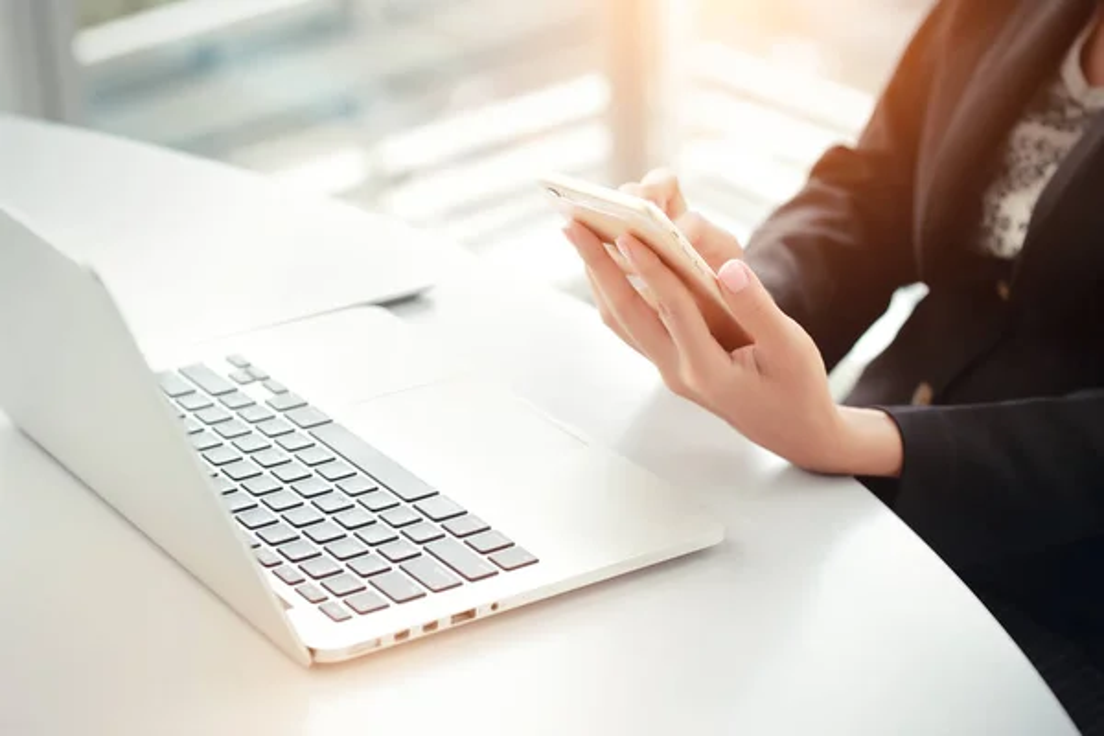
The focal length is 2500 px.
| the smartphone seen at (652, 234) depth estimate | 127 cm. |
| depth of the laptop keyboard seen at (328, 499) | 125 cm. |
